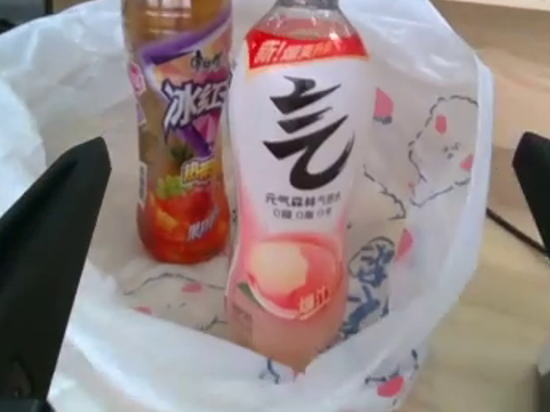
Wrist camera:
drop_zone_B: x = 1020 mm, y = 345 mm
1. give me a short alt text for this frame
Two drinks in a white plastic bag
2. depth from camera for the surface at (344, 281)
Measure in centimeters. Digits only.
28.7
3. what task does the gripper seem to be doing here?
Bagging or unbagging drinks
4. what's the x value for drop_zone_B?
The x value for drop_zone_B is 1020 mm.
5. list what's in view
A white plastic bag with printed drawings, two drink bottles inside it, black gripper fingers at the edges, a dark cable and a light wood surface.
6. is the white plastic shopping bag near (440, 206) further away than 10 cm from cam
Yes or no?
Yes.
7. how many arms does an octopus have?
Eight
